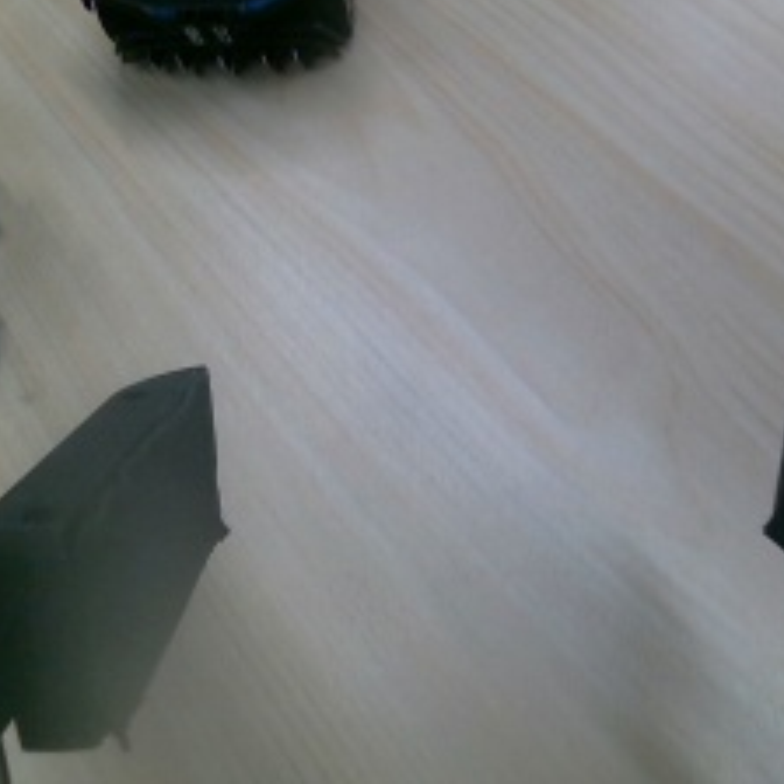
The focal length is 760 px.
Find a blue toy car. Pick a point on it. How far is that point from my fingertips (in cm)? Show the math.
Where the fingertips would meet: at (489, 407), depth ≈ 11.2 cm
Blue toy car: at (204, 5), depth ≈ 17.4 cm
Ahead = object depth - fingertip depth = 17.4 - 11.2 = 6.2 cm
Right of the fingertips ≈ -6.0 cm
Down from the fingertips ≈ -8.9 cm
Distance = √(ahead² + right² + down²) = √(6.2² + (-6.0)² + (-8.9)²) = 12.4 cm
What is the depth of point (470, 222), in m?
0.18
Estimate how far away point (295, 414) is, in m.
0.15
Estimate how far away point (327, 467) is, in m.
0.15
